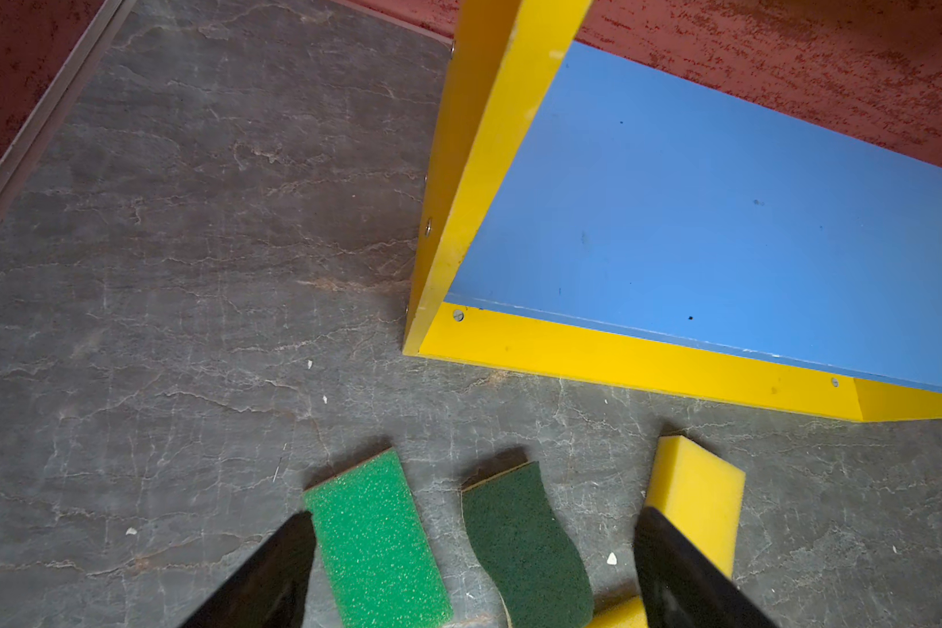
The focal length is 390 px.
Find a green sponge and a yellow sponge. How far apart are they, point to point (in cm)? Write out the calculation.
Green sponge: at (377, 555), depth ≈ 26.4 cm
Yellow sponge: at (694, 491), depth ≈ 32.6 cm
Difference in the image plane ≈ 25.2 cm
Depth difference = 32.6 - 26.4 = 6.2 cm
Distance = √(difference in the image plane² + depth difference²) = √(25.2² + 6.2²) = 26.0 cm
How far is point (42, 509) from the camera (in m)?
0.245
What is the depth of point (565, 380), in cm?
36.0
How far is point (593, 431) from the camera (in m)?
0.352
